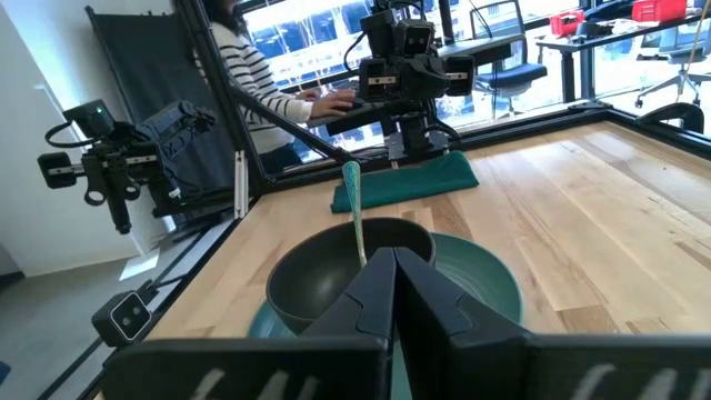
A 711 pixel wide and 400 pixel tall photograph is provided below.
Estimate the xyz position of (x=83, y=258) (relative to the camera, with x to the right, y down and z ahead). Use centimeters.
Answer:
(-227.0, 46.5, 294.8)

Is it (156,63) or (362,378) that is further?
(156,63)

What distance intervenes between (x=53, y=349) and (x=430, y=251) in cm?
254.4

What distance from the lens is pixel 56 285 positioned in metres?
2.774

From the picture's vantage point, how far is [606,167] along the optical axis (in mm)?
532

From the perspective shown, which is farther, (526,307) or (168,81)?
(168,81)

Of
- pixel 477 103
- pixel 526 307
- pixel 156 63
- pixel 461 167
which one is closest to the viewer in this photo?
pixel 526 307

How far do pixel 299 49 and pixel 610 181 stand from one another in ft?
11.104

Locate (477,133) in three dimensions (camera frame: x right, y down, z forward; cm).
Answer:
(25.7, -14.9, 79.5)

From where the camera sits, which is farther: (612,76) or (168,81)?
(612,76)

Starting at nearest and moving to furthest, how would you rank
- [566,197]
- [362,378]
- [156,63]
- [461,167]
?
[362,378] → [566,197] → [461,167] → [156,63]

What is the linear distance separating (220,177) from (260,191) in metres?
2.551

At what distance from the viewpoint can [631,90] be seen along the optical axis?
3664mm

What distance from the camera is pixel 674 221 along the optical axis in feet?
1.267

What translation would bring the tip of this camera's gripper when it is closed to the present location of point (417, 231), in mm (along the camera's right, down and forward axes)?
(44, 10, 237)

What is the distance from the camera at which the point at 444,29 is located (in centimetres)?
158.5

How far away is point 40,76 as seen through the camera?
7.695 ft

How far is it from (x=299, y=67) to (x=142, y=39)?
4.289 feet

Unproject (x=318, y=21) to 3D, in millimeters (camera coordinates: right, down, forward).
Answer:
(-384, -1655, 3318)

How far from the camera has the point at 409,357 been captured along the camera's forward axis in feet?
0.281

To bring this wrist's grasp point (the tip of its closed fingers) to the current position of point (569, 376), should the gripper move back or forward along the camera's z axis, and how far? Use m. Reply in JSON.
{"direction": "back", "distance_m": 0.073}

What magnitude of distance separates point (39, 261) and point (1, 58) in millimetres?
1602

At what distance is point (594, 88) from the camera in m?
3.737

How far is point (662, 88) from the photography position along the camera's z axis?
3.506m

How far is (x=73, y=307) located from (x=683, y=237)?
3.079m

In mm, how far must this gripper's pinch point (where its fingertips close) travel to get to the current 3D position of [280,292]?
239

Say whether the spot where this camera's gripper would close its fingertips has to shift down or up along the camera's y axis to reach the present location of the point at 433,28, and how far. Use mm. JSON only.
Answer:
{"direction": "up", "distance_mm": 283}
